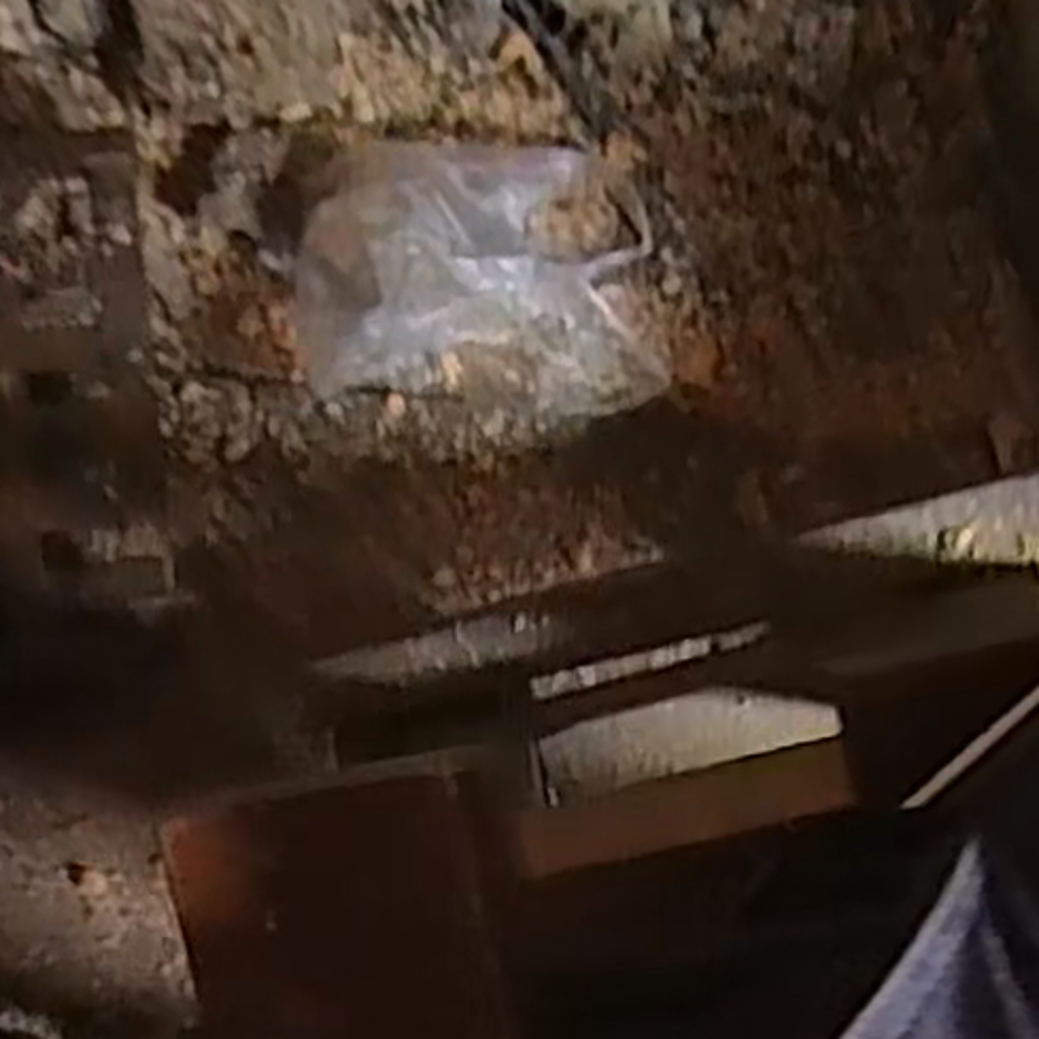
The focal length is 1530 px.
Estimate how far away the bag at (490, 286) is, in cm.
85.9
